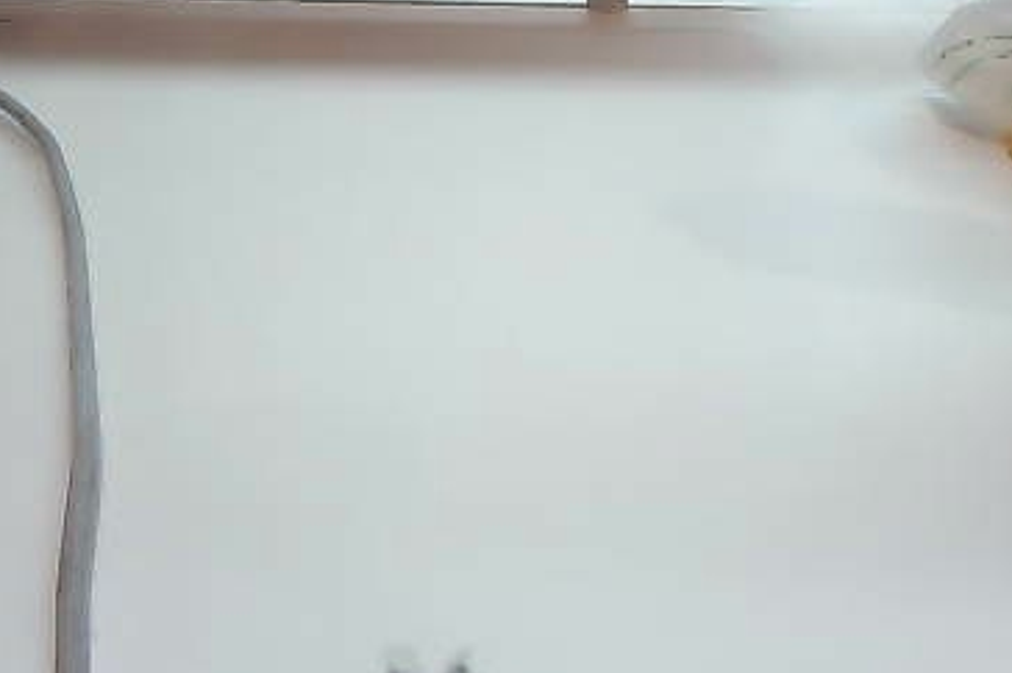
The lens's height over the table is 23.5 cm.
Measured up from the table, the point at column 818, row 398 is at 0.0 cm.
